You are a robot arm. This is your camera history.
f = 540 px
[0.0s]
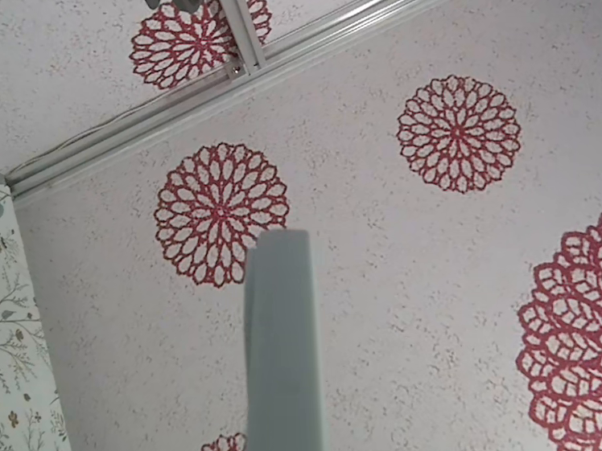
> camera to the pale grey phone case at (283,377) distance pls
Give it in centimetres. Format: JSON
{"answer_cm": 8.0}
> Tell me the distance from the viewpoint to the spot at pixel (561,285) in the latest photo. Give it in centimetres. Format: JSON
{"answer_cm": 73.1}
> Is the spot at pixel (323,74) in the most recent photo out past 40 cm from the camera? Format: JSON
{"answer": true}
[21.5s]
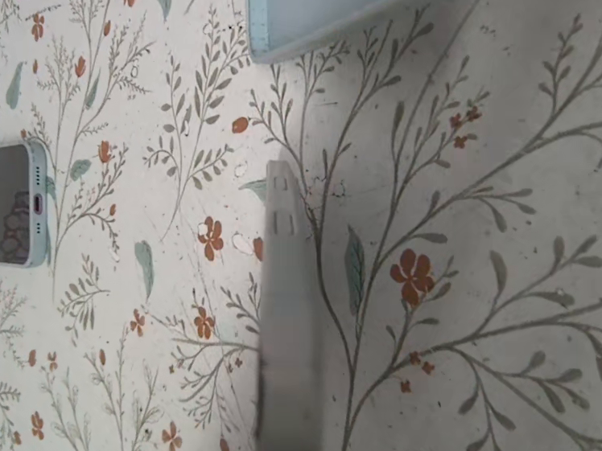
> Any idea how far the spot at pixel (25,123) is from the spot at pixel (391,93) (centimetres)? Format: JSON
{"answer_cm": 26.7}
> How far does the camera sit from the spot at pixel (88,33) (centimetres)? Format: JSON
{"answer_cm": 29.6}
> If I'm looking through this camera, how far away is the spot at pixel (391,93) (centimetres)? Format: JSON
{"answer_cm": 18.1}
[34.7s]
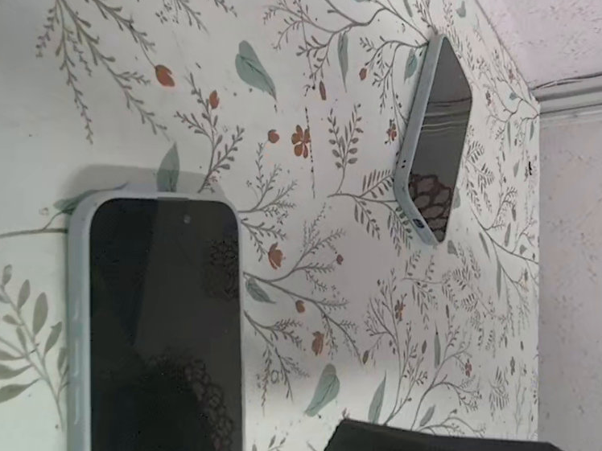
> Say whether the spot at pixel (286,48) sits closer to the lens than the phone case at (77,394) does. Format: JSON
{"answer": false}
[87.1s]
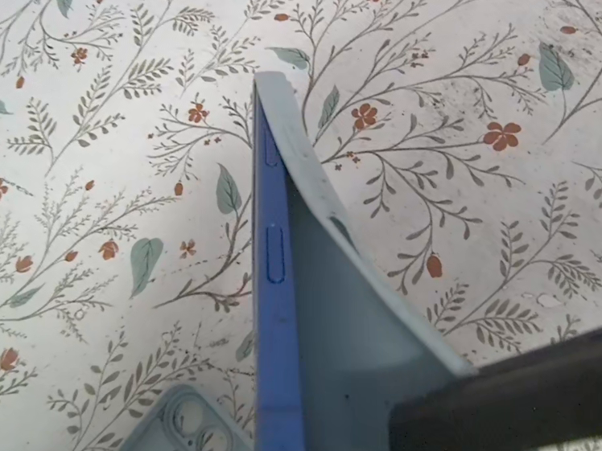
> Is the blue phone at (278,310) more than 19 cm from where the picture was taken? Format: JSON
{"answer": false}
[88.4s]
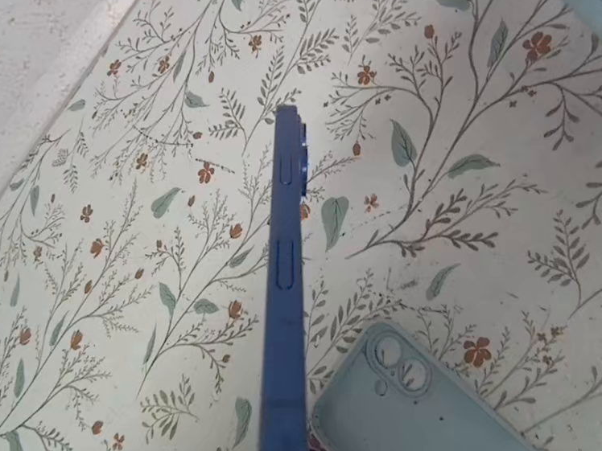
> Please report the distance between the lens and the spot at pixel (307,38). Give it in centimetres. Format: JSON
{"answer_cm": 40.7}
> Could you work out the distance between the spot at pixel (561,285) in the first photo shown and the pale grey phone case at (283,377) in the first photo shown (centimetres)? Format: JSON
{"answer_cm": 73.9}
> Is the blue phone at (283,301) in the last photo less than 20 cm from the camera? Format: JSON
{"answer": true}
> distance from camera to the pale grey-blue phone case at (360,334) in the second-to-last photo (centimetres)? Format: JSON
{"answer_cm": 10.9}
